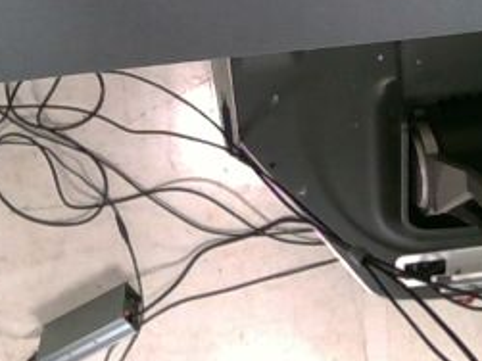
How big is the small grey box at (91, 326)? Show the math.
Physical size ≈ 21.7 cm
Endpoints: (36, 356), (140, 302)
Size in pixels = √((140 − 36)² + (356 − 302)²) = 117 px
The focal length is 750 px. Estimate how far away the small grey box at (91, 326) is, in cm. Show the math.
Depth = focal length × physical size ÷ size in pixels = 750 × 21.7 ÷ 117 = 139.1 cm
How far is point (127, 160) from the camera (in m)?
1.262
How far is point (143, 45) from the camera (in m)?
0.302
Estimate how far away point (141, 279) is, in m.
1.377
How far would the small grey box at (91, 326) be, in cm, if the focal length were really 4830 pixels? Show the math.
Depth = focal length × physical size ÷ size in pixels = 4830 × 21.7 ÷ 117 = 895.8 cm
